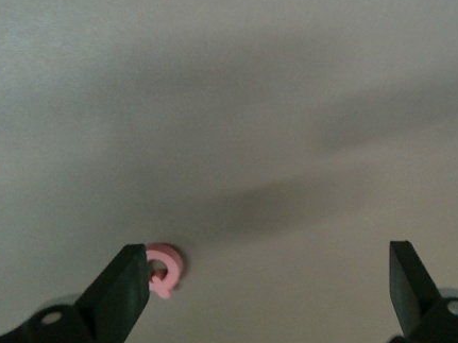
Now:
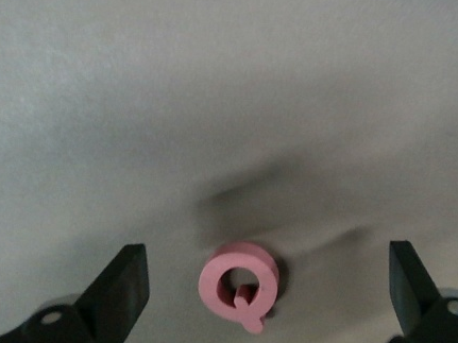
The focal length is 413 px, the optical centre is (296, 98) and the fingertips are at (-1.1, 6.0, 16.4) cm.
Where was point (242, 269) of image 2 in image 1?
[158, 260]
